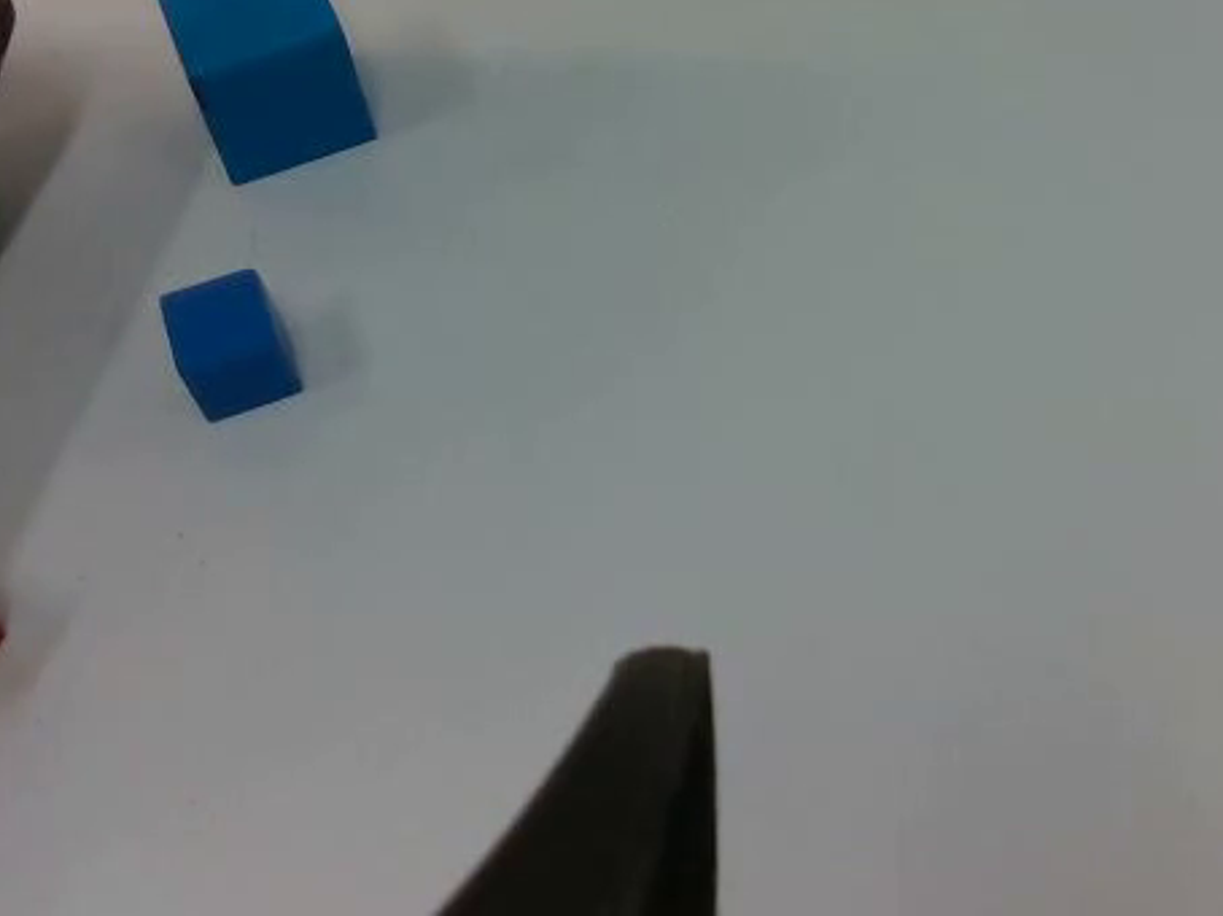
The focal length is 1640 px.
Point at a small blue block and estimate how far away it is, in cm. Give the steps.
Pixel: (233, 356)
Edges: (207, 280), (250, 407)
Span in pixels = sqrt((250 - 207)^2 + (407 - 280)^2) = 134 px
True span ≈ 3.9 cm
Distance from the camera = focal length * true span / span in pixels = 1640 * 3.9 / 134 = 47.7 cm
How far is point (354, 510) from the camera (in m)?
0.462
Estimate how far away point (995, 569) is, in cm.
44.0
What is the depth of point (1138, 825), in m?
0.394
